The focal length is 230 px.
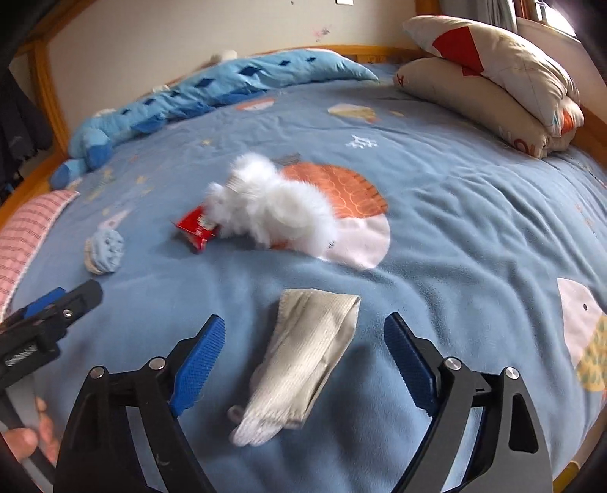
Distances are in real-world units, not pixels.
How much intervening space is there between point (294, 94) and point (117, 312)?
77.8cm

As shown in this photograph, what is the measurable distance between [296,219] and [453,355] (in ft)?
0.468

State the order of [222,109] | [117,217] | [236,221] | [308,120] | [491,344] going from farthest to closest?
[222,109], [308,120], [117,217], [236,221], [491,344]

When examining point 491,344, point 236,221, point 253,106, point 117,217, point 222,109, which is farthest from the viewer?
point 222,109

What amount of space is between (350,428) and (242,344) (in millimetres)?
82

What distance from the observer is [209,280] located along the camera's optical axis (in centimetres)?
17.7

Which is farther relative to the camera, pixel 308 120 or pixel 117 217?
pixel 308 120

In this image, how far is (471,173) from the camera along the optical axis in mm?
227

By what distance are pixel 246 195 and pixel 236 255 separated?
0.168 ft

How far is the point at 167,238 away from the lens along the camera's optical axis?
0.739ft

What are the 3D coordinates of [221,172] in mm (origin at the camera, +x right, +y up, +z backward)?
(-118, 120, -311)

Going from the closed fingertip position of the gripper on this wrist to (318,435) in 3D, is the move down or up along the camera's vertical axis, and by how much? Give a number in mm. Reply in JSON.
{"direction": "down", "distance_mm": 58}

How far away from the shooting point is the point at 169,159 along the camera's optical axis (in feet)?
1.397

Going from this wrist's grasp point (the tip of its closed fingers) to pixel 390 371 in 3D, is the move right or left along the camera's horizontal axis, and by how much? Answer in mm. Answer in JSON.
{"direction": "right", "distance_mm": 48}

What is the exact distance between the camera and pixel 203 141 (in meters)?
0.454

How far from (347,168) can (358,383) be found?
0.229 metres

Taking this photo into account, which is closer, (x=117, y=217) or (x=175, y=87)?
(x=117, y=217)

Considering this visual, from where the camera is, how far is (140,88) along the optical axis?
66.2 cm

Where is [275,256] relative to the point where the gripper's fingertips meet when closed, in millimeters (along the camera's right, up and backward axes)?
(-22, 35, -55)

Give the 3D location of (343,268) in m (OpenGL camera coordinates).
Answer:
(0.030, -0.010, -0.166)

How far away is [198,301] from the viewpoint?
0.536 feet

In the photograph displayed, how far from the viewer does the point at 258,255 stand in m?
0.189

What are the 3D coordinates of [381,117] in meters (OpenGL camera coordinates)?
(0.170, 0.297, -0.419)

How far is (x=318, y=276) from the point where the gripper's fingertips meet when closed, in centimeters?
4.1

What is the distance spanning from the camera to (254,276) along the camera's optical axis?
0.173 metres

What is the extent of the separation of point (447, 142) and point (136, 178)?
0.629 m

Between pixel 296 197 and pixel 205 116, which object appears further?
pixel 205 116
